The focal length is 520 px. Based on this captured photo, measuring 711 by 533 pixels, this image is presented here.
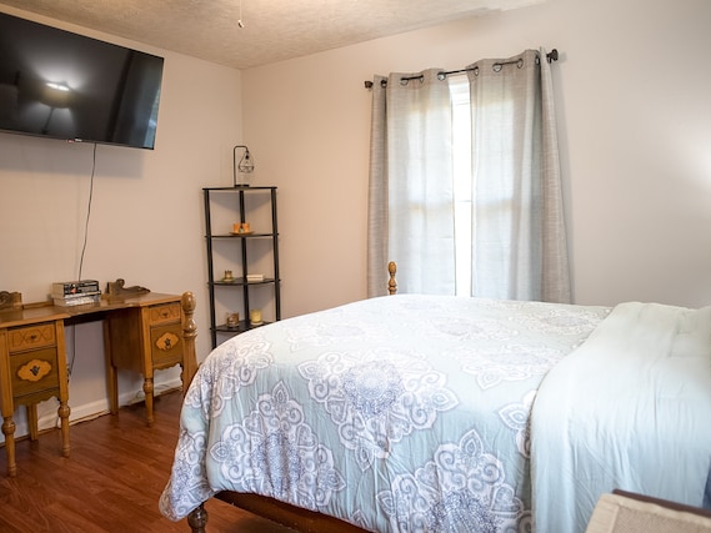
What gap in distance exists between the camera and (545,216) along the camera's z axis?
3.01 m

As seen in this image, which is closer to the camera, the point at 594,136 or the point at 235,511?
the point at 235,511

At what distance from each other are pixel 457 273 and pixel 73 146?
8.54 ft

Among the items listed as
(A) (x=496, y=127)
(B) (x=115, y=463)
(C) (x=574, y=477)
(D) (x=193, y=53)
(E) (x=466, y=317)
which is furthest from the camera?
(D) (x=193, y=53)

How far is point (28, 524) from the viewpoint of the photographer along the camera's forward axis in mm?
2151

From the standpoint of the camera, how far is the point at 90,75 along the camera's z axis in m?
3.02

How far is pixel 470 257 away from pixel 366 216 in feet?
2.79

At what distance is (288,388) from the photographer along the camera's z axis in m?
1.57

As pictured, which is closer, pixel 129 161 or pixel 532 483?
pixel 532 483

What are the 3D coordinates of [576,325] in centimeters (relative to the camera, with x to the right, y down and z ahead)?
(86, 23, 197)

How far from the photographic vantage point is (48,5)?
3.01m

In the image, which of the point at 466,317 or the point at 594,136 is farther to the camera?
the point at 594,136

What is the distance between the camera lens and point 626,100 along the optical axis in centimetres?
282

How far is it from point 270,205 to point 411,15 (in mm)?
1846

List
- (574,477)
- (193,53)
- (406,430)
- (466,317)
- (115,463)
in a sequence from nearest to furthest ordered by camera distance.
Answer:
(574,477)
(406,430)
(466,317)
(115,463)
(193,53)

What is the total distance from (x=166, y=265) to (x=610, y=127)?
122 inches

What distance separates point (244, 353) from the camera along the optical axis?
171cm

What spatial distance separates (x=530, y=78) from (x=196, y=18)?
6.73 ft

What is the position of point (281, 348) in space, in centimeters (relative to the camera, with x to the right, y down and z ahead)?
(-24, 27, 169)

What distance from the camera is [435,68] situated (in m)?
3.43

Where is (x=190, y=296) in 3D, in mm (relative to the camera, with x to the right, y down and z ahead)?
(-594, 109, 1877)

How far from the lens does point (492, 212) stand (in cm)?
322

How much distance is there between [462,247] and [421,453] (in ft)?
7.51
